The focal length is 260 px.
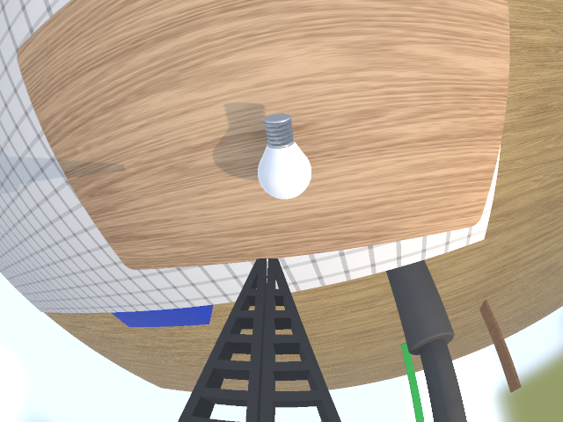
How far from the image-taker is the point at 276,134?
147 millimetres

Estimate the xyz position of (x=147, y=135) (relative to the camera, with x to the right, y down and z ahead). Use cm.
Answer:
(-10.1, -5.7, 17.1)

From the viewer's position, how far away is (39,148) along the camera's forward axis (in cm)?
17.4

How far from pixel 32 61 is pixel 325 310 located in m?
2.050

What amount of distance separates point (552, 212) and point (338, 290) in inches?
74.64

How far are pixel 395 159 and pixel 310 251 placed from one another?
0.374 ft

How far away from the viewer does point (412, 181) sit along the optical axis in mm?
191

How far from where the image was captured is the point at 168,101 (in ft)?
0.512

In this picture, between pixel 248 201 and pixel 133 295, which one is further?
pixel 133 295

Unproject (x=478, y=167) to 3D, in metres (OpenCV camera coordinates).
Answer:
(0.172, -0.038, 0.178)

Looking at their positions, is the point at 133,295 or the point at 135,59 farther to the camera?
the point at 133,295

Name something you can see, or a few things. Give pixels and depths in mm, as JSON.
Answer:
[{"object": "bulb", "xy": [282, 160], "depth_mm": 151}]

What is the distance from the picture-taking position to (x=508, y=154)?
3.351ft

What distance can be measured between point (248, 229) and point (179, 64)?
144 mm

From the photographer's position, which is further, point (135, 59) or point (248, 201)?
point (248, 201)

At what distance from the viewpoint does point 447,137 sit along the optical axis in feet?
0.542

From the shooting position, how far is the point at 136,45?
0.129 meters

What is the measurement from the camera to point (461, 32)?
0.115 m
